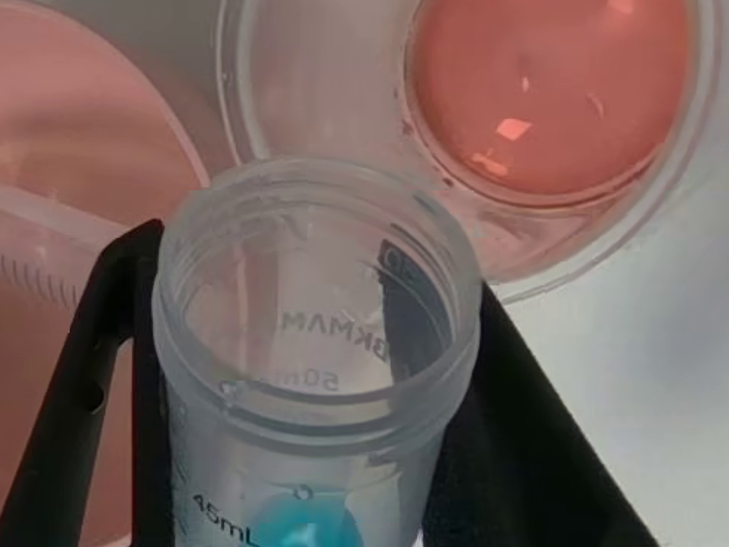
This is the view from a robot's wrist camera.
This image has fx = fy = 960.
How far off is point (682, 446) from point (665, 326) (cm)? 3 centimetres
does point (514, 63) sit further than 46 centimetres away from the lens No
I'd like the distance from the camera to point (175, 31). Give it in cm. 29 centimetres
What's the z-distance of point (710, 323) from the camera (cm)? 26 centimetres
